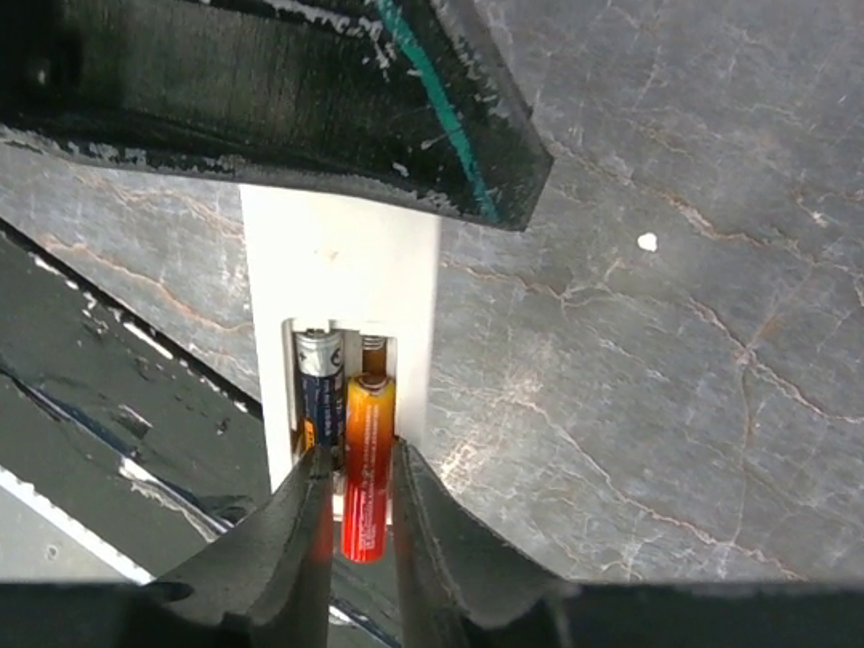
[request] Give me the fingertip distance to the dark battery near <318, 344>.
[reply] Around 2.9 cm, I'd say.
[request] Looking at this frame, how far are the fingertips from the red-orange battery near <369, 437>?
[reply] approx 0.7 cm
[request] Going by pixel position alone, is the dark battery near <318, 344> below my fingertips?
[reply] No.
